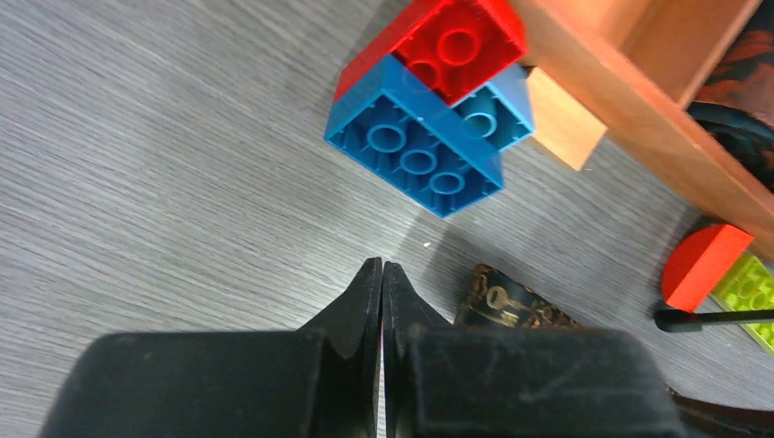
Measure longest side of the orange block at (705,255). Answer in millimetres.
54 mm
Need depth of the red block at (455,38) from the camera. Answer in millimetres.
129 mm
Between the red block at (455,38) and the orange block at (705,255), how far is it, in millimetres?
196 mm
